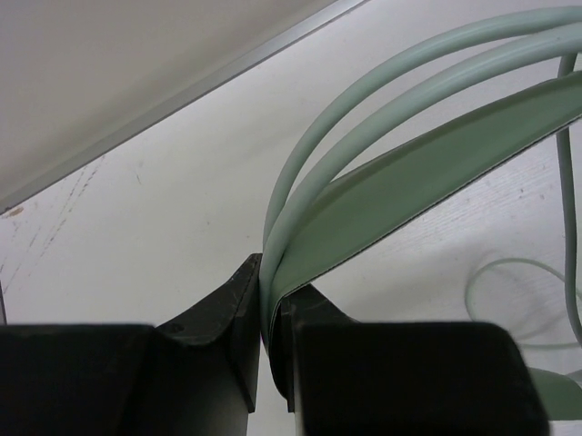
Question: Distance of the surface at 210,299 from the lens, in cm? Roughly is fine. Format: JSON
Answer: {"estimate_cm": 10}

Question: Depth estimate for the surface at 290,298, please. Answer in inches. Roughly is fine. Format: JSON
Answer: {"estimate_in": 4}

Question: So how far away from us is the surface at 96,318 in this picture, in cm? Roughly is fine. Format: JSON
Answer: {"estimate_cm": 49}

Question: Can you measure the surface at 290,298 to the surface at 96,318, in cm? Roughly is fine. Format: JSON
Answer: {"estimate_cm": 50}

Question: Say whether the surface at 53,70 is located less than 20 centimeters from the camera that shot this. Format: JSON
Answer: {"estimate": false}

